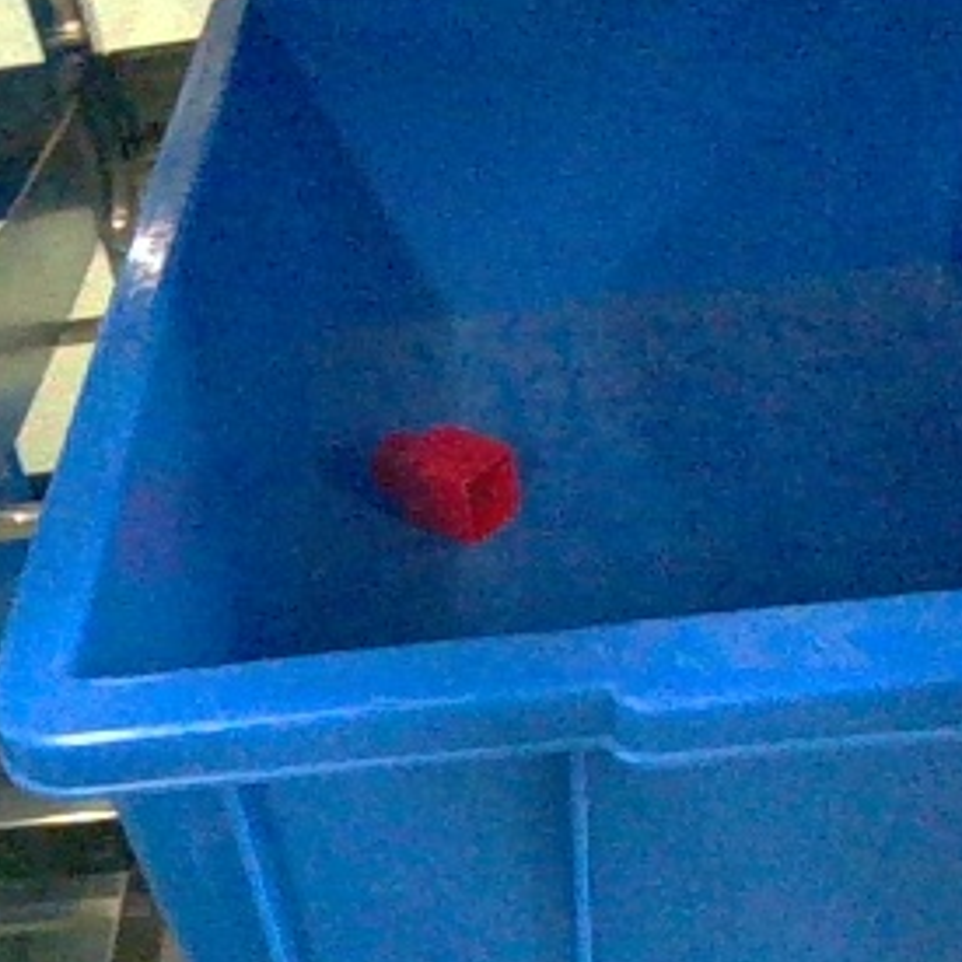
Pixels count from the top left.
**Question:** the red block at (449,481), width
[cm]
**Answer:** Best guess: 6.3 centimeters.

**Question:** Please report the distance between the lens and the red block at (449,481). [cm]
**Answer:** Depth: 55.3 centimeters.

